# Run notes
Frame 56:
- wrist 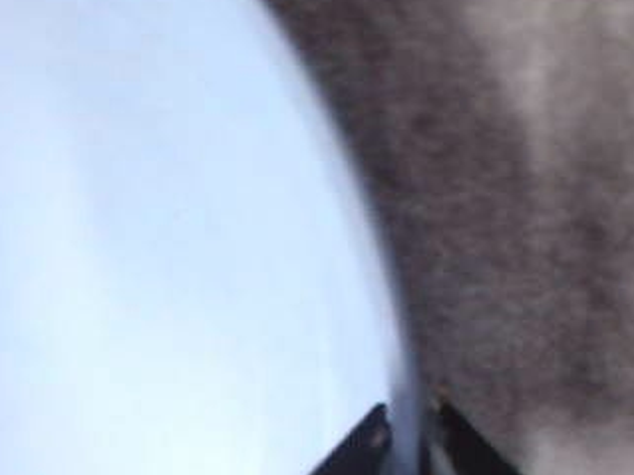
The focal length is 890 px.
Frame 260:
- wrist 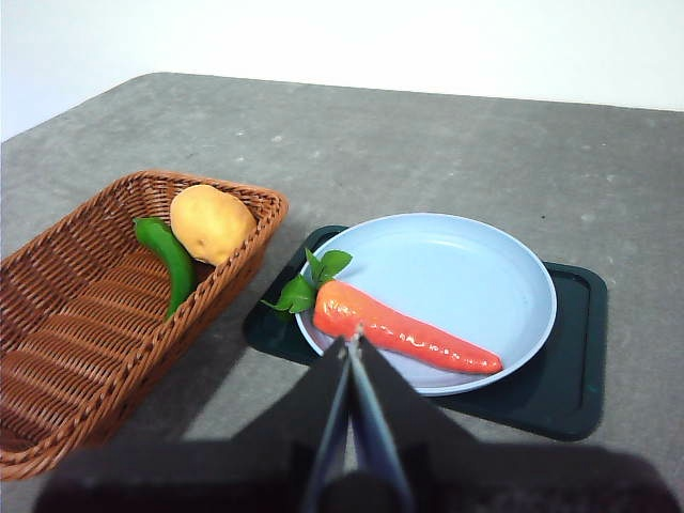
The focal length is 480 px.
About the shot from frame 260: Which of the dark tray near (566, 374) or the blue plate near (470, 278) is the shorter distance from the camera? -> The dark tray, by the look of it.
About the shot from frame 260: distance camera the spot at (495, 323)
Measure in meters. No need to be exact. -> 0.36 m from the camera.
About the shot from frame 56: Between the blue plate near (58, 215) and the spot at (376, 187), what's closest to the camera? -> It's the spot at (376, 187).
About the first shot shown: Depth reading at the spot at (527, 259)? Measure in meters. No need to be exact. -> 0.13 m.
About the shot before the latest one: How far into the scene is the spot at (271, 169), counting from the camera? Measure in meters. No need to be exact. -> Around 0.14 m.
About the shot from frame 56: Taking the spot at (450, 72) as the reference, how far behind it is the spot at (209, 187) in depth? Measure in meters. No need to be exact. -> The spot at (209, 187) is farther by 0.02 m.
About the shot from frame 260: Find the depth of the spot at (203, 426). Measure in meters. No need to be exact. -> Estimated at 0.33 m.
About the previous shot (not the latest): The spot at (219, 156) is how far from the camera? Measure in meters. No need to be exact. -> Its depth is about 0.15 m.
